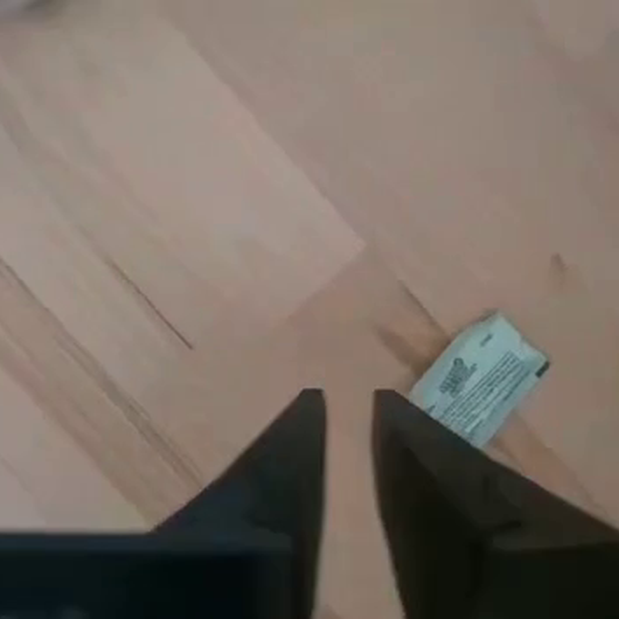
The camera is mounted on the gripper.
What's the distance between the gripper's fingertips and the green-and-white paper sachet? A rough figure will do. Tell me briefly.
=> That's about 99 mm.
